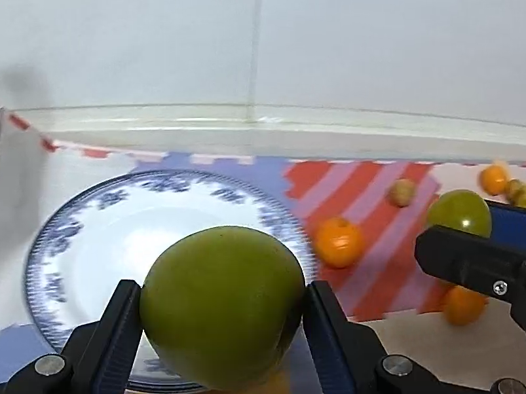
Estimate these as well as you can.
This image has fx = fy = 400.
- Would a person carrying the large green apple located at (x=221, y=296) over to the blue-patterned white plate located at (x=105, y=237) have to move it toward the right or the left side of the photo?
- Left
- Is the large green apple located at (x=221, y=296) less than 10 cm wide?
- Yes
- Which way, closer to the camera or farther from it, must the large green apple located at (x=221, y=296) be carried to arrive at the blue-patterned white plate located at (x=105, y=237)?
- Farther
